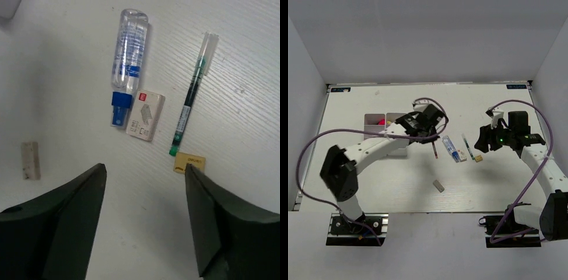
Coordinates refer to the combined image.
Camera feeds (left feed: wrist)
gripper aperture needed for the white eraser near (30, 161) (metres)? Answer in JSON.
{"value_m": 0.022}
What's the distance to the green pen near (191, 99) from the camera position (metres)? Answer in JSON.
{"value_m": 0.256}
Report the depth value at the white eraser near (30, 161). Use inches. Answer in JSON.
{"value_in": 12.3}
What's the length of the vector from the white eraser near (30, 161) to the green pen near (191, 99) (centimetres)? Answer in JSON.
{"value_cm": 23.3}
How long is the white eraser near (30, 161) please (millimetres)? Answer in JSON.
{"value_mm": 52}
